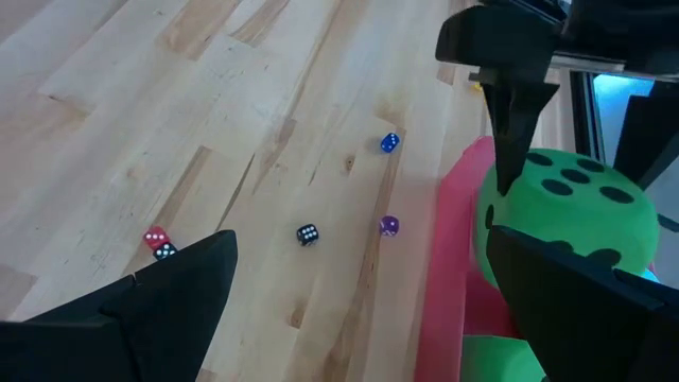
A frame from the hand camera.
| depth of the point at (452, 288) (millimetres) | 250 |
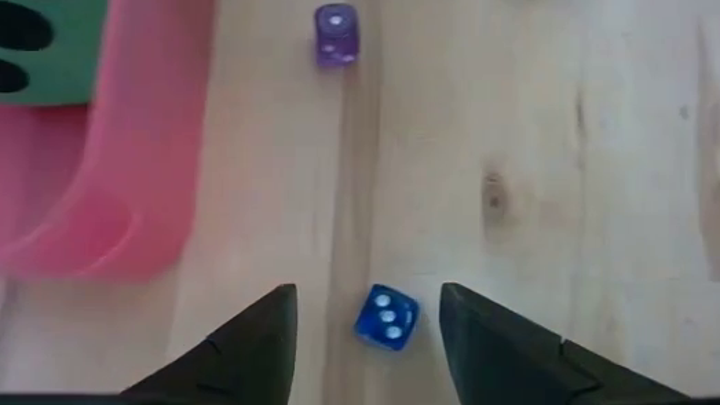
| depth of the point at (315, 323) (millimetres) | 122 |
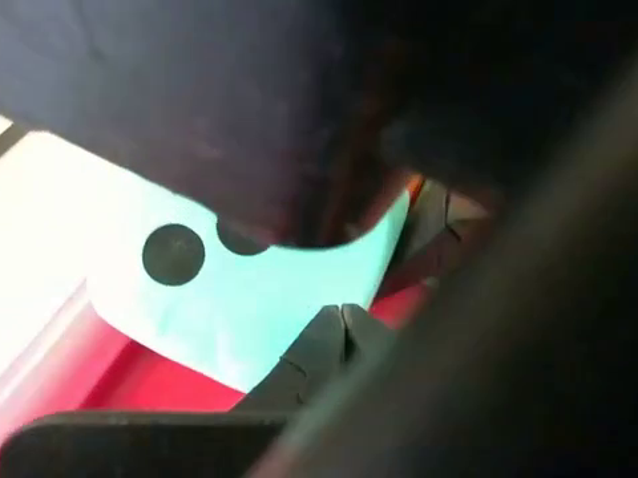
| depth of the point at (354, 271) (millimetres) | 128 |
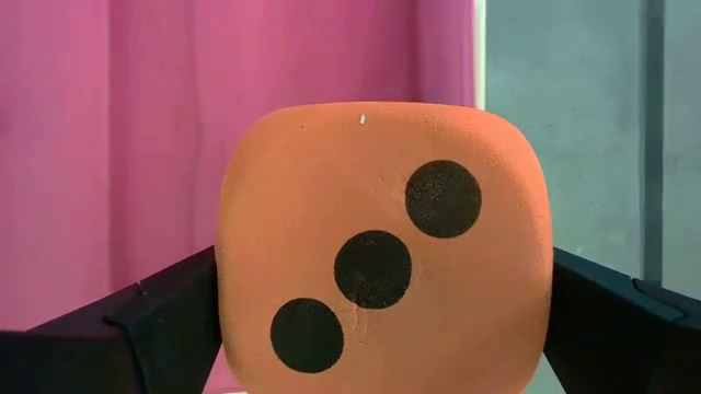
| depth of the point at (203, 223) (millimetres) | 198 |
